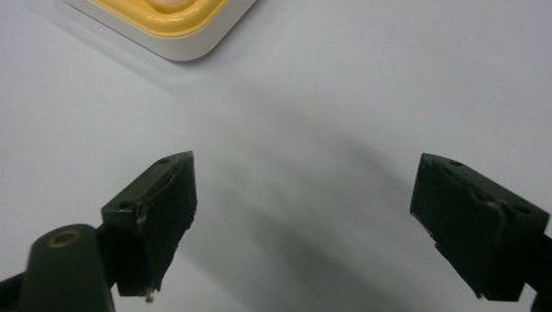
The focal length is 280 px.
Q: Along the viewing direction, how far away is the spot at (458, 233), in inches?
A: 2.9 in or so.
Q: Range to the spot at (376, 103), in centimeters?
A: Roughly 16.5 cm from the viewpoint.
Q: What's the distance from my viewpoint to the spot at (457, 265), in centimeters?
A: Around 7.5 cm.
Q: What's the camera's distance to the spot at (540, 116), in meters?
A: I'd estimate 0.163 m.
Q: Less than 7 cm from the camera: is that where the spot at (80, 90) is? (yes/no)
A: no
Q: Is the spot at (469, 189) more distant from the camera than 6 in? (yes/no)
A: no
